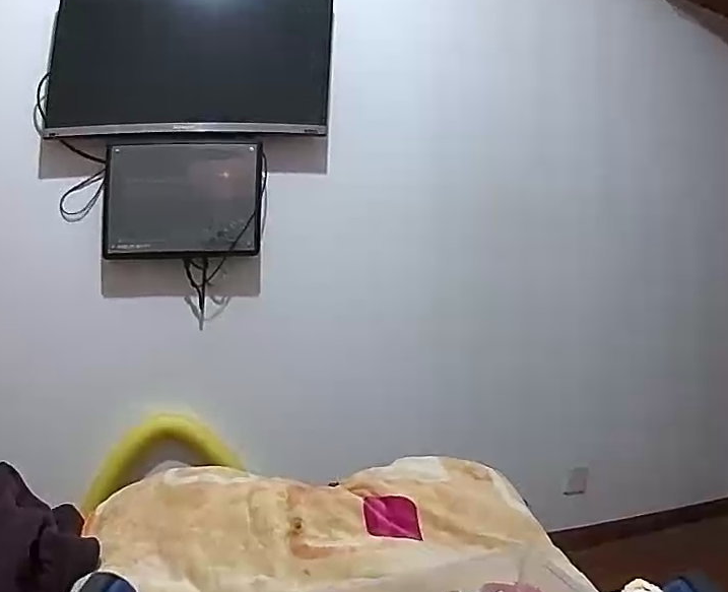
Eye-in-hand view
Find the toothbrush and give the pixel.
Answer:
I don't see a toothbrush.
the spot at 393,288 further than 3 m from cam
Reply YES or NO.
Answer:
NO
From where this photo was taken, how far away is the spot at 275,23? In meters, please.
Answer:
~1.54 m
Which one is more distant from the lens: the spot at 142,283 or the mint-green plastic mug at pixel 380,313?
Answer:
I don't see a mint-green plastic mug.
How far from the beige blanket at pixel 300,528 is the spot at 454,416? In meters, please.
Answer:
~1.05 m
